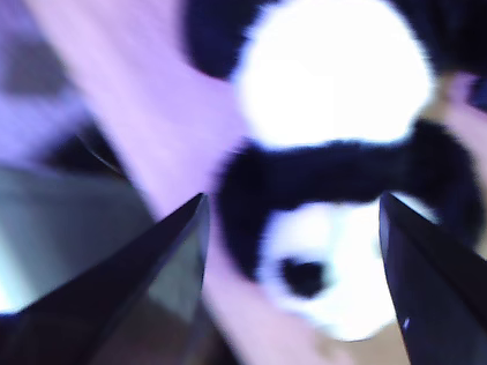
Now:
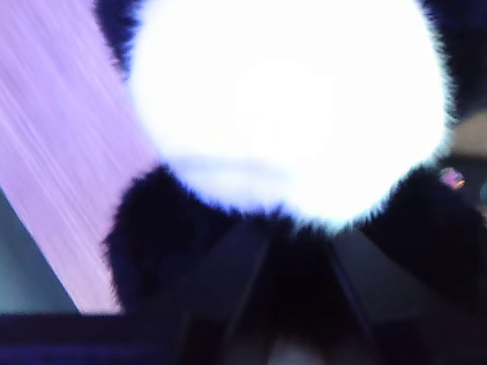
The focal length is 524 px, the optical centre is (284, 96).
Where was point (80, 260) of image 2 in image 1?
hidden
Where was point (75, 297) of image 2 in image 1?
hidden
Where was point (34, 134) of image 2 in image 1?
[153, 111]
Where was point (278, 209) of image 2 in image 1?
moved
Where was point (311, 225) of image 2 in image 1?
moved
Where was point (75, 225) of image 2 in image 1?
[187, 187]
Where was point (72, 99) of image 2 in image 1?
[184, 80]
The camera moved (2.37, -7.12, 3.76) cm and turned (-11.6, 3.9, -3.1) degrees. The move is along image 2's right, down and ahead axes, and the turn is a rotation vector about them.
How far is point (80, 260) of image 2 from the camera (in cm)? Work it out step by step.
Same point in image 1: hidden, so can't triangulate
Estimated depth: about 24.4 cm
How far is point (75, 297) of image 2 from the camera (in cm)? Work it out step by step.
Same point in image 1: hidden, so can't triangulate
Estimated depth: about 24.5 cm
